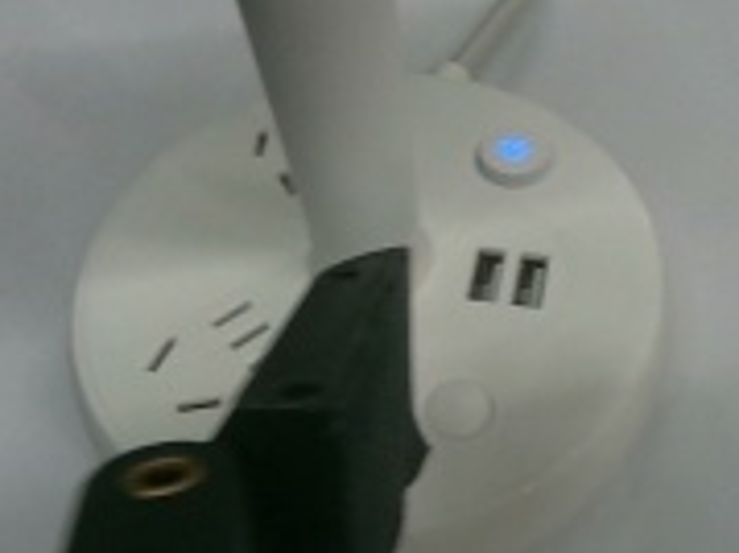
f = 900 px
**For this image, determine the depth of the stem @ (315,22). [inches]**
5.1 in

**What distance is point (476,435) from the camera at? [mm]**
158 mm

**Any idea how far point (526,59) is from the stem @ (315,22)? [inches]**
5.8 in

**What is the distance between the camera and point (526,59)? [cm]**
26.3 cm

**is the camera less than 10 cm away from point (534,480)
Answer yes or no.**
No

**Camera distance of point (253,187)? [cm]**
20.1 cm

